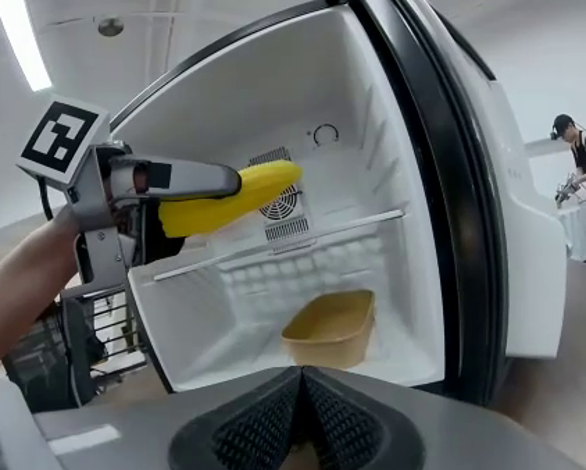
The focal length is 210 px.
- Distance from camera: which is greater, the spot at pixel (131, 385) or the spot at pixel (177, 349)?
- The spot at pixel (131, 385)
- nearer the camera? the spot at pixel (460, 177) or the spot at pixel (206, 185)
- The spot at pixel (460, 177)
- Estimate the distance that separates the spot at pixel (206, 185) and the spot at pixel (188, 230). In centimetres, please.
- 4.7 cm
